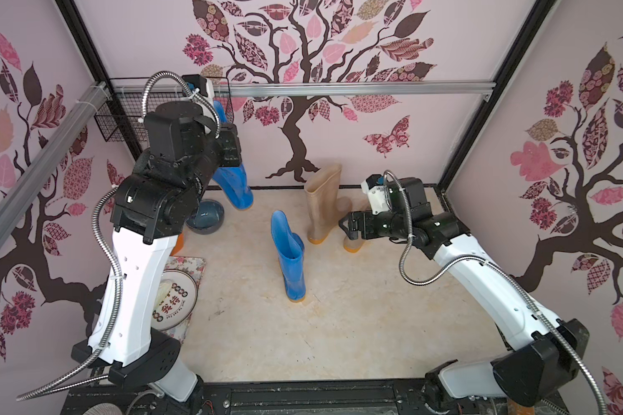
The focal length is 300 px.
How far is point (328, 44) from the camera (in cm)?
86.1
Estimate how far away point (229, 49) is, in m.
0.866
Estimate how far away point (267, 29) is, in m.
0.826
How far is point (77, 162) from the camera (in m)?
0.817
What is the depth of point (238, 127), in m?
1.084
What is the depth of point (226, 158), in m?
0.510
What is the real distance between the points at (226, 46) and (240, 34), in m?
0.052
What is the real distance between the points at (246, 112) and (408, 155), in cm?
64.0
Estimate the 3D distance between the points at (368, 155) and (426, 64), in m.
0.362
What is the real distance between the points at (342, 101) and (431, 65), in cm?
27.9
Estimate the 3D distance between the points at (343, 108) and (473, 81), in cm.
40.8
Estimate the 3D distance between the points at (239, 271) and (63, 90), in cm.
68.3
